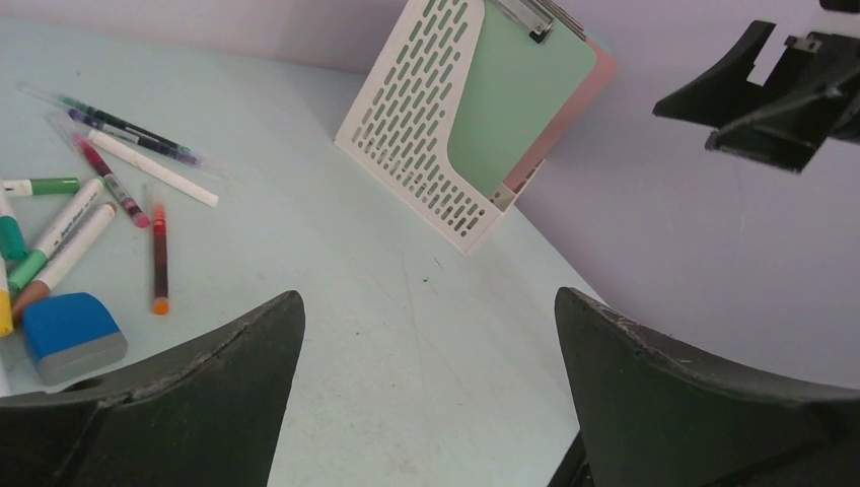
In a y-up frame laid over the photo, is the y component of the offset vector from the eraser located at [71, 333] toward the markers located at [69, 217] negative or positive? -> Positive.
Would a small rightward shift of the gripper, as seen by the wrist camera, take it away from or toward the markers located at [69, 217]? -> Away from.
